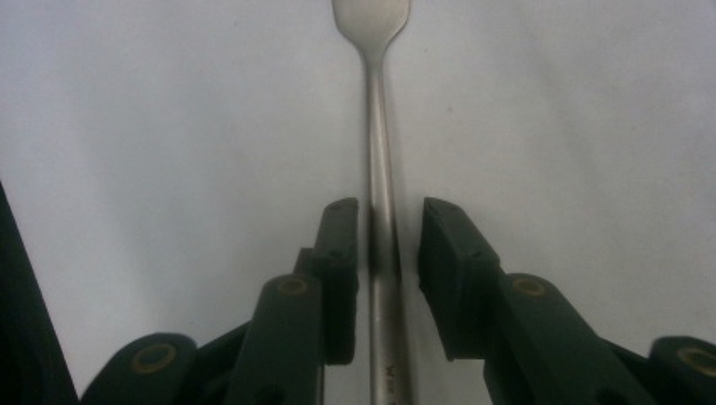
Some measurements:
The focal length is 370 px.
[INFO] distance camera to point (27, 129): 12.0 cm.
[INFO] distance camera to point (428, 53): 11.0 cm.
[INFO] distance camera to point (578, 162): 10.7 cm.
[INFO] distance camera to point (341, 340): 7.5 cm.
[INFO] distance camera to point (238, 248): 11.4 cm.
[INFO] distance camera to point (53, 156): 11.9 cm.
